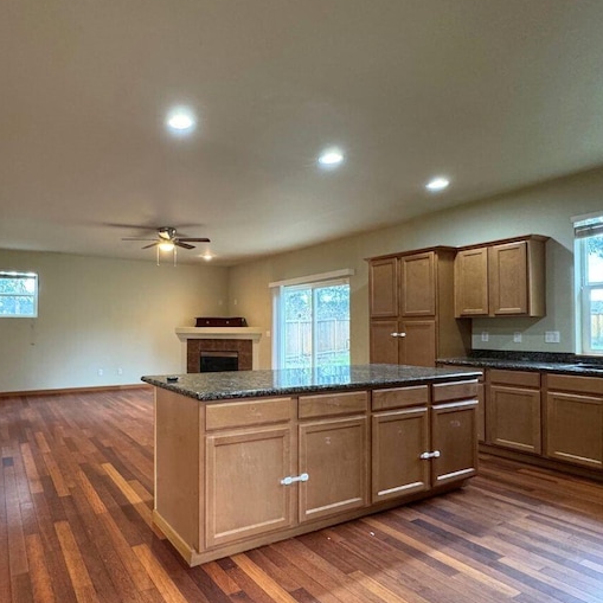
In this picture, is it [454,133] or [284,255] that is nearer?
[454,133]

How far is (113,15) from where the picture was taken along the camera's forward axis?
2.07 metres

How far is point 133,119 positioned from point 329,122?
52.1 inches

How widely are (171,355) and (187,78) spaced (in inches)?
297

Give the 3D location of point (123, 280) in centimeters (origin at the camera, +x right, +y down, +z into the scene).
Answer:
(-357, -42, 894)

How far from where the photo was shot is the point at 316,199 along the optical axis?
16.6 ft

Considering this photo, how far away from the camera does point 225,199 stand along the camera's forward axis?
16.4ft

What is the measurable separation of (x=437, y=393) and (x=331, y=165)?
6.93 feet

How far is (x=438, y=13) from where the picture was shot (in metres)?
2.16

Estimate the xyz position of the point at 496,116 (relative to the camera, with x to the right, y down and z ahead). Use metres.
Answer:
(1.30, -1.23, 3.20)

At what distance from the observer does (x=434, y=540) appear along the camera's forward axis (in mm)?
2617

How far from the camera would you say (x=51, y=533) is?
2.59 meters

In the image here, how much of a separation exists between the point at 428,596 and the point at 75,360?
8016mm

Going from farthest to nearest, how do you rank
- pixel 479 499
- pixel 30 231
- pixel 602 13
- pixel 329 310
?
pixel 329 310
pixel 30 231
pixel 479 499
pixel 602 13

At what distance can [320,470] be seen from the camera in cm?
266

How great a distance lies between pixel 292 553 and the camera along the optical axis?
2.42 metres

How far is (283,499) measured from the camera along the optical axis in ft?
8.23

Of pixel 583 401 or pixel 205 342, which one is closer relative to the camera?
pixel 583 401

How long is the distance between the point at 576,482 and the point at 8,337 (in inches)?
335

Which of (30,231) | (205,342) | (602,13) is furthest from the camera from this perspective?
(205,342)

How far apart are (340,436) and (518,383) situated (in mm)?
2276

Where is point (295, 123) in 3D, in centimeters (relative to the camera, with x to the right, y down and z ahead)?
(-5, -122, 319)
